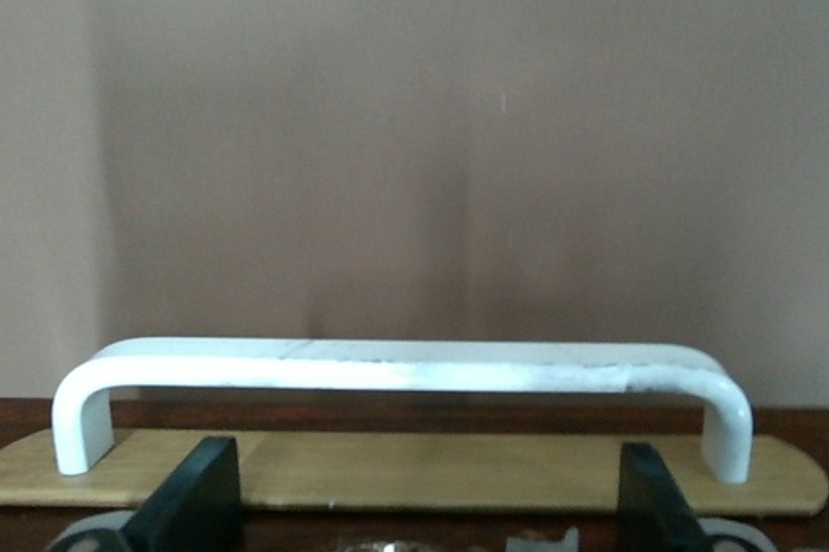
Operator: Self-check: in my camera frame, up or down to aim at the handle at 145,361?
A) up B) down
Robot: A
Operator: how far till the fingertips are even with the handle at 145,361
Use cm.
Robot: 1.5 cm
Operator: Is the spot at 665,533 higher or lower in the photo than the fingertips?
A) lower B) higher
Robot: A
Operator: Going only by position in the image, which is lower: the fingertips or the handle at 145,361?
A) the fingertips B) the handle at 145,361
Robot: A
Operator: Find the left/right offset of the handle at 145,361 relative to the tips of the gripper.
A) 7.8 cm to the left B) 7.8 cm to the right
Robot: A
